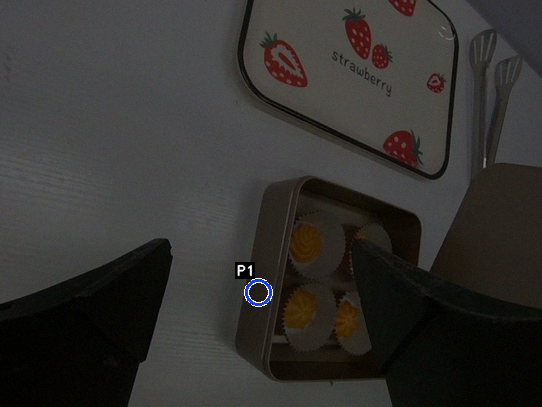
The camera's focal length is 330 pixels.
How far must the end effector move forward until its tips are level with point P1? about 0.049 m
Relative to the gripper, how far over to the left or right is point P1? left by 0.007 m
